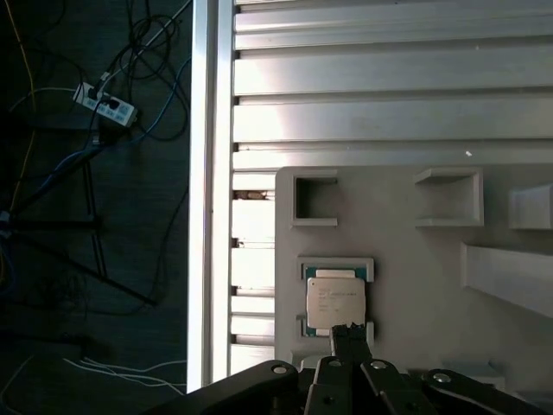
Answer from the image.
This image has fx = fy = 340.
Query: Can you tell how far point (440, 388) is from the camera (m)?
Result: 0.102 m
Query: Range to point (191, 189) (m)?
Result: 0.289 m
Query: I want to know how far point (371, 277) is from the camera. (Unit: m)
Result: 0.251 m
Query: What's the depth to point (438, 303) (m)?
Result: 0.257 m
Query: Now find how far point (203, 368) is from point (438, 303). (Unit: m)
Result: 0.195 m
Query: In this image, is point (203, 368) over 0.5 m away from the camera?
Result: no
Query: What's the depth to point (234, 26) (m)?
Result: 0.290 m
